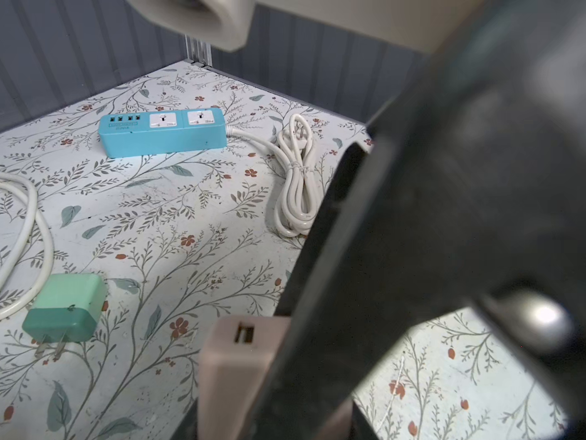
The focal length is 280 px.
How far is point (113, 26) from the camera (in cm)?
48.9
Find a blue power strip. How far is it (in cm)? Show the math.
Location: (139, 134)
Endpoints: (100, 137), (225, 126)
Apparent size = √((225 - 100)² + (137 - 126)²) = 125 px
Real size ≈ 15.5 cm
Depth = focal length × real size / apparent size = 280 × 15.5 / 125 = 34.7 cm
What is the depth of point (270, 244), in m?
0.293
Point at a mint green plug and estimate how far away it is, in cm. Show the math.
Location: (64, 314)
Endpoints: (64, 274), (64, 341)
Apparent size = 341 - 274 = 67 px
Real size ≈ 4.9 cm
Depth = focal length × real size / apparent size = 280 × 4.9 / 67 = 20.5 cm
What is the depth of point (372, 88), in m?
0.497
